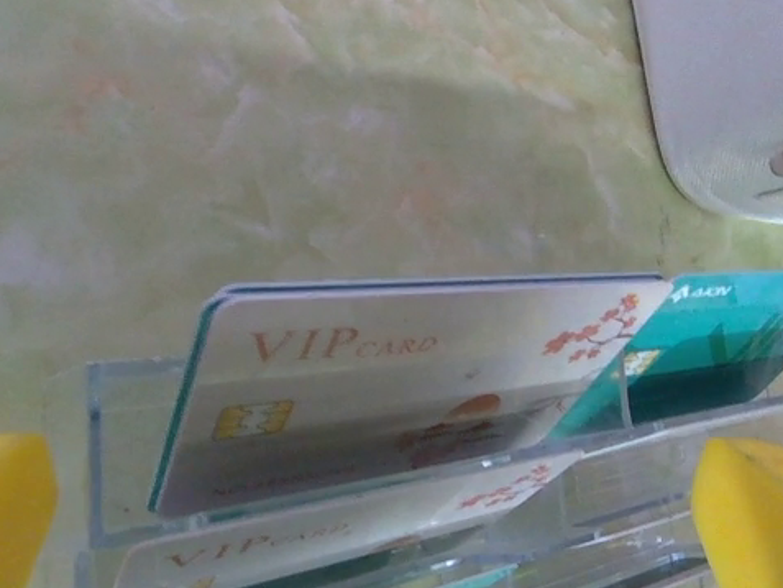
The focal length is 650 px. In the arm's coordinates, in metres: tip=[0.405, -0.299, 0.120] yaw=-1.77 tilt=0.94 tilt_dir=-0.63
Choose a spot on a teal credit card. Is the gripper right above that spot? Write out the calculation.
Teal credit card: at (728, 332)
Where the gripper would land: (338, 428)
Offset right in the picture ≈ 0.098 m
Offset up in the picture ≈ 0.023 m
Picture right, in the arm's axes = (cos(yaw), sin(yaw)) = (cos(-1.77), sin(-1.77)) = (-0.198, -0.980)
Picture up, in the arm's axes = (-sin(yaw), cos(yaw)) = (0.980, -0.198)
Move = offset right × picture right + offset up × picture up = 0.098 × (-0.198, -0.980) + 0.023 × (0.980, -0.198) = (0.003, -0.101) m
New position = tip + move = (0.405, -0.299) + (0.003, -0.101) = (0.408, -0.400) m
Distance to move = √(0.003² + (-0.101)²) = 0.101 m
Lined up (within 0.02 m)? 0.101 ≥ 0.02, so no
